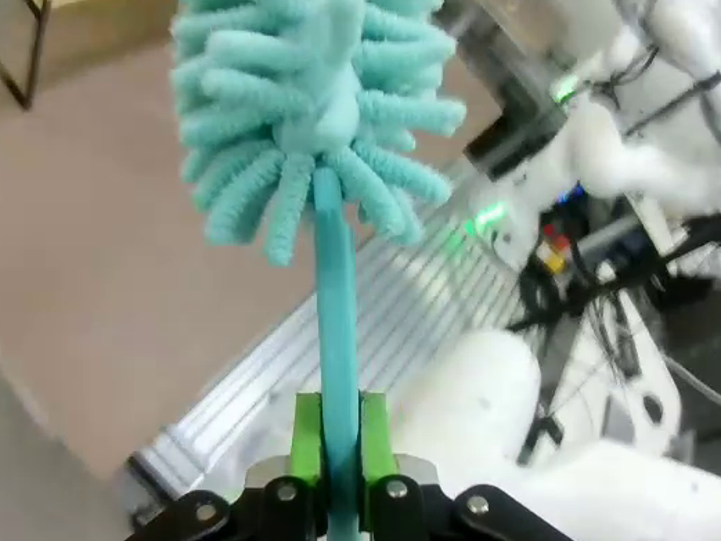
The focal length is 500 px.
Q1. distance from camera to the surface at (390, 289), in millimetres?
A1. 940mm

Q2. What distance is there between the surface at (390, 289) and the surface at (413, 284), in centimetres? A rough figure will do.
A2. 6cm

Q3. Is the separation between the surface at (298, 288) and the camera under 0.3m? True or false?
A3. false

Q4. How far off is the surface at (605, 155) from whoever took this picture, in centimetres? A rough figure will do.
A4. 91cm

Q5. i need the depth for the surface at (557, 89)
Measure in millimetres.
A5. 1956mm

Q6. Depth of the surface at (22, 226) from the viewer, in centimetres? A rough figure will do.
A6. 45cm

